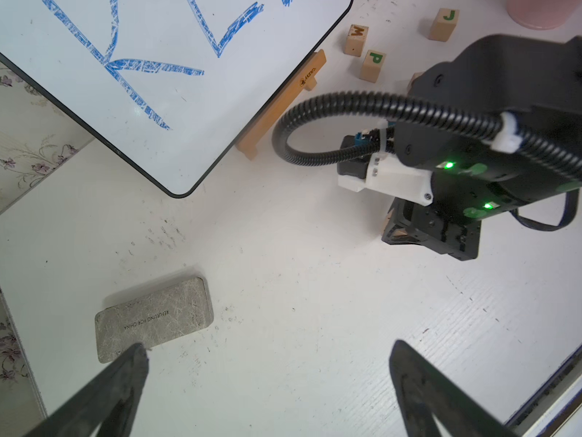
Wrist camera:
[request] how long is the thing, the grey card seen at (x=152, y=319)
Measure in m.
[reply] 0.168 metres
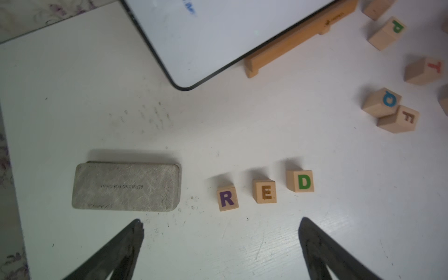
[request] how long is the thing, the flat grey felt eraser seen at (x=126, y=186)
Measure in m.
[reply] 0.165 metres
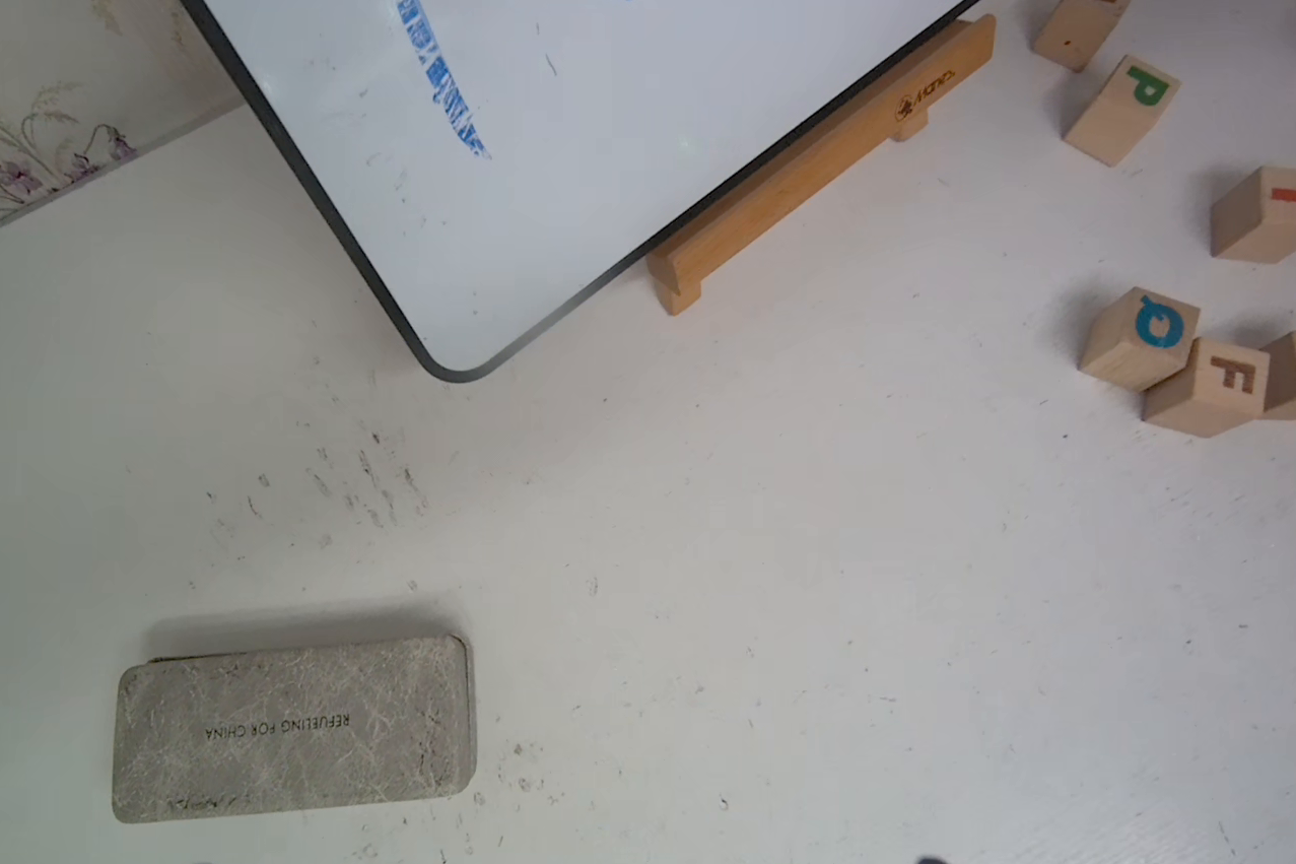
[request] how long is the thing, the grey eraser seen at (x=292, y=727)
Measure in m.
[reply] 0.166 metres
